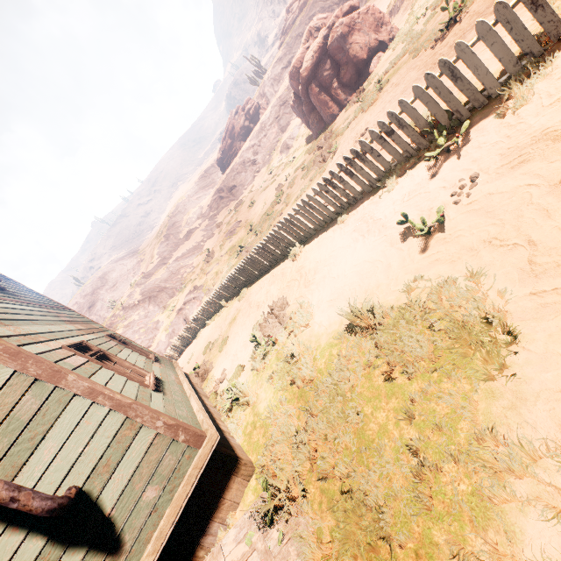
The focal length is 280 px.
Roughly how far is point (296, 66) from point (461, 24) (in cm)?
1809

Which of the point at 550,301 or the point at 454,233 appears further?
the point at 454,233

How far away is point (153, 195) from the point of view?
79188 mm

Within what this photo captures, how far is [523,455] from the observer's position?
1.78 meters

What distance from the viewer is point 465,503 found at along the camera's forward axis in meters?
1.78

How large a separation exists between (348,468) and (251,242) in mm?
17715

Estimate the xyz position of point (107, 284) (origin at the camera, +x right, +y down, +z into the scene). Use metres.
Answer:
(-35.82, 0.82, 58.03)

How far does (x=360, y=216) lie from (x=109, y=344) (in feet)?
22.5

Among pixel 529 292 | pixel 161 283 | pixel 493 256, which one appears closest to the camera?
pixel 529 292

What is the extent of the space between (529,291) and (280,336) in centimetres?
420

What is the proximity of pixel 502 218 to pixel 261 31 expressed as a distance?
3724 inches

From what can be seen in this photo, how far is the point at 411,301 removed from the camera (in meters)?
3.27

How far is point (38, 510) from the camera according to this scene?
8.84 ft

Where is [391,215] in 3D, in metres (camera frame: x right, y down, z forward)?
(2.00, -1.17, 5.05)

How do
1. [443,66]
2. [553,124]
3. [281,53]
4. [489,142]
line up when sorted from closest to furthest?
[553,124]
[489,142]
[443,66]
[281,53]

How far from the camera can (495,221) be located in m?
3.03

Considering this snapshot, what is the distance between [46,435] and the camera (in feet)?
10.2

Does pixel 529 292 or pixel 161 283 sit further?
pixel 161 283

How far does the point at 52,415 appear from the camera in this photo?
3.15 metres

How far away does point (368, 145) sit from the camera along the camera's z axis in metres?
5.70

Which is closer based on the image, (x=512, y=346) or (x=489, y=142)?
(x=512, y=346)

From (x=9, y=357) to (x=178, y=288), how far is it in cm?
3038

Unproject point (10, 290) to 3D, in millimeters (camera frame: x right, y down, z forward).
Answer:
(-6643, 248, 6891)
